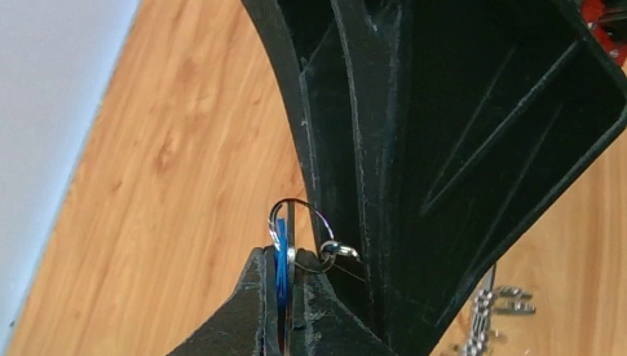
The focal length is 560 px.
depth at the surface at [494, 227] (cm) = 12.9
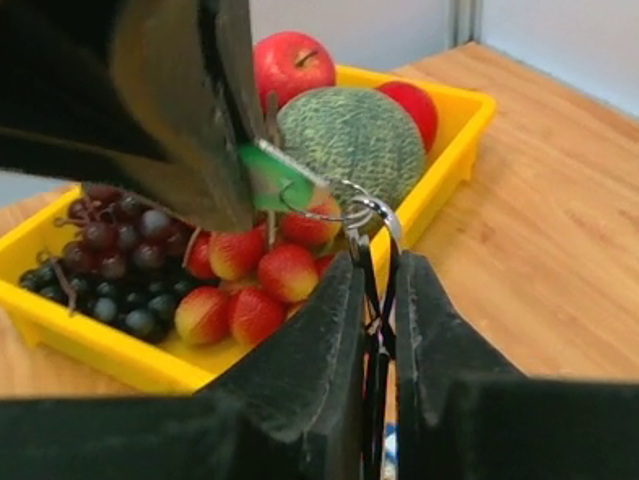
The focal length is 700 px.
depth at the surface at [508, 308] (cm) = 49.2
